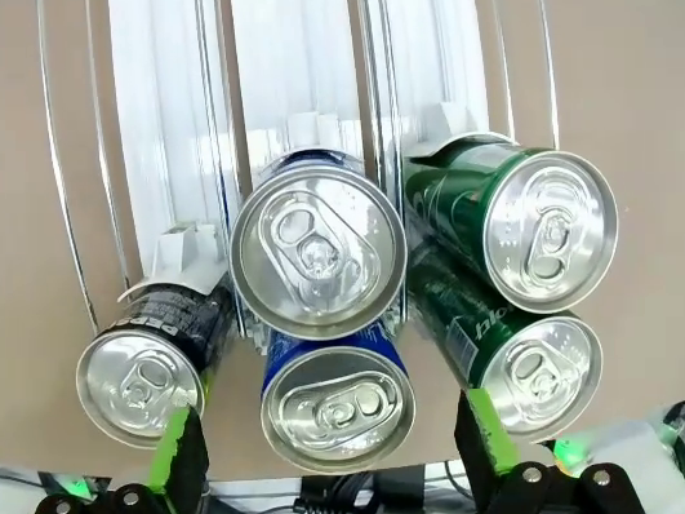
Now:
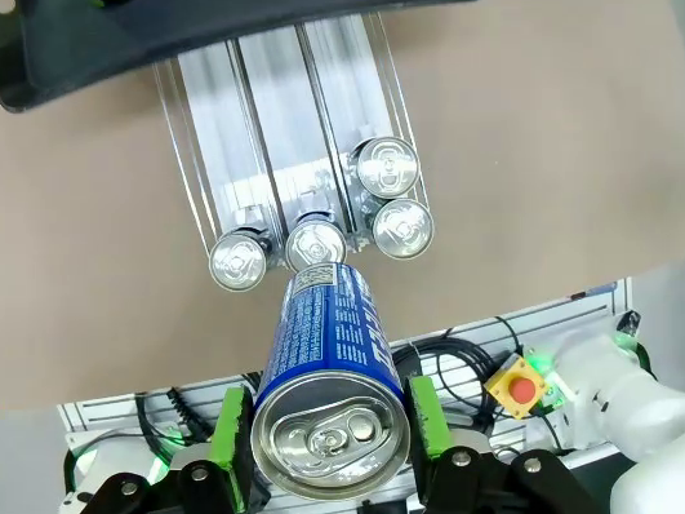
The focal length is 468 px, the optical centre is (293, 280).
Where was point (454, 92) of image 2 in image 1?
[592, 76]
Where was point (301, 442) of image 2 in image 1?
moved
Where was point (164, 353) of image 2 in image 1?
[46, 428]
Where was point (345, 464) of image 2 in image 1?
moved
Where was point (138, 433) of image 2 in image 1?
[35, 477]
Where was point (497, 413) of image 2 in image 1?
hidden
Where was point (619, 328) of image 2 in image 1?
[667, 421]
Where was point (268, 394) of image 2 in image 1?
moved
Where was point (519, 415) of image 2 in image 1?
out of view
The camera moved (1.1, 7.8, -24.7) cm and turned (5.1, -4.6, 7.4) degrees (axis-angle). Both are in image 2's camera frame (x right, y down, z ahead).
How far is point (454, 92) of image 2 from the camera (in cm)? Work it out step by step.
In image 1: (592, 76)
Lens distortion: too large to triangulate
Estimated depth ≈ 48.1 cm
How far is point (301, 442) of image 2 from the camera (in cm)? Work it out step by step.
In image 1: it moved, so can't triangulate
Estimated depth ≈ 13.1 cm
